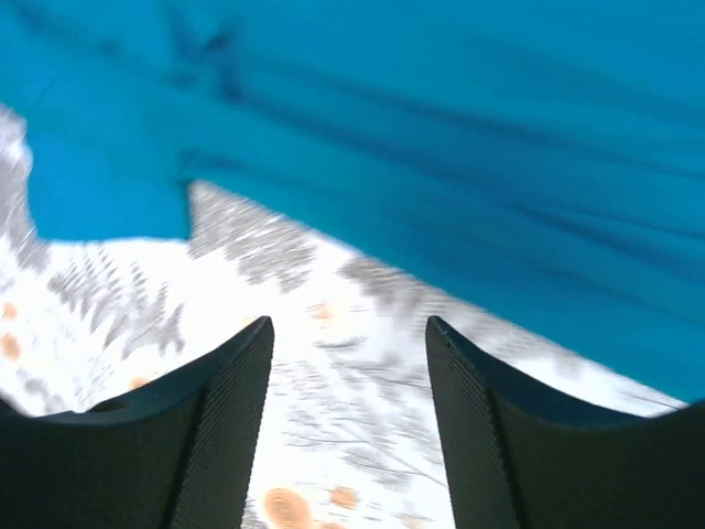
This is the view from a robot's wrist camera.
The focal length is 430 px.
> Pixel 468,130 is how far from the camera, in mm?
Roughly 219 millimeters.
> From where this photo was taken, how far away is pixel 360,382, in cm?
I'd estimate 28 centimeters.
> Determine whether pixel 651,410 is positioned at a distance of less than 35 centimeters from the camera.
yes
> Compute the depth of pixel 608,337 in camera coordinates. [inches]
Somewhere near 8 inches.
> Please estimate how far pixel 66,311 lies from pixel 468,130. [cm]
roughly 36 centimeters
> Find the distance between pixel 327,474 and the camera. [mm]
It's roughly 299 millimeters from the lens.
